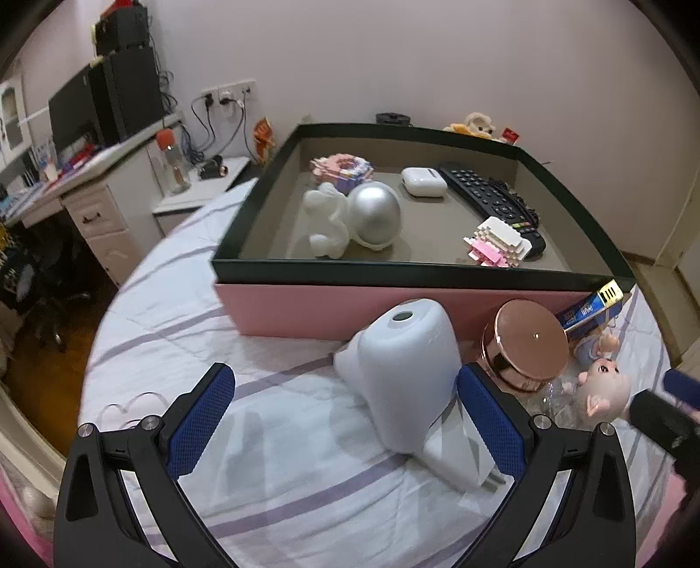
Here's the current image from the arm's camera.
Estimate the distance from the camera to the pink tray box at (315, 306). Approximately 13.0 cm.
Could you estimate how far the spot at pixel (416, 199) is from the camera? Roughly 24.9 cm.
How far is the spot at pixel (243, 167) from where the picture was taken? I'd estimate 97.9 cm.
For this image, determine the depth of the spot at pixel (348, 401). It's about 12.9 cm away.
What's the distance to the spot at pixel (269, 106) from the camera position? The depth is 87.8 cm.
